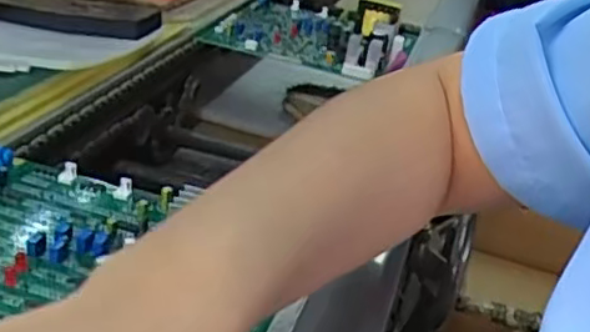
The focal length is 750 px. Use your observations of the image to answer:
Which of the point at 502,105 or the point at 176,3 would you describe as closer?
the point at 502,105

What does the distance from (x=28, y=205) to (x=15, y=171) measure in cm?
3.5

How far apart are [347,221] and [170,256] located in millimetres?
88

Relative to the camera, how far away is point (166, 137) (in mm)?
679

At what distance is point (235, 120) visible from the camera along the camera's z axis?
2.593ft

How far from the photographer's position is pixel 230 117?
0.790m

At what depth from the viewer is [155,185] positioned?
59.1cm

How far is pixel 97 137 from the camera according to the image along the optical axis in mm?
561

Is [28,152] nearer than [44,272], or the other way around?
[44,272]

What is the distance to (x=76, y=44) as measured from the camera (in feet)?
1.908

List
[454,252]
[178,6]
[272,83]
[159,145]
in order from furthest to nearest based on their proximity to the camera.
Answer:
1. [272,83]
2. [178,6]
3. [159,145]
4. [454,252]

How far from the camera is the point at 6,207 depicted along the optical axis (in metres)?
0.399

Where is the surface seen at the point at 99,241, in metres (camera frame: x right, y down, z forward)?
(-0.094, 0.036, 0.366)

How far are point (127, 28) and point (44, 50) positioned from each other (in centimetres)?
6.5

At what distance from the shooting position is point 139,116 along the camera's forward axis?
0.619 metres

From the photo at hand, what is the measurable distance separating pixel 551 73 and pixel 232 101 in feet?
1.878

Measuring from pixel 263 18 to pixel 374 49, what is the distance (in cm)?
15.7

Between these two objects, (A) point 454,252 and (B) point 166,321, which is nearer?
(B) point 166,321

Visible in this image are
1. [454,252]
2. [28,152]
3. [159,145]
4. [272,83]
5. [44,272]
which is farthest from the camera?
[272,83]

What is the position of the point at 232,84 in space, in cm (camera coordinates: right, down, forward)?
(-7.3, -9.6, 87.8)

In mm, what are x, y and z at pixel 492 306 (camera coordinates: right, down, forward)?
(152, 108, 575)

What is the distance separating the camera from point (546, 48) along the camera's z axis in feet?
0.941
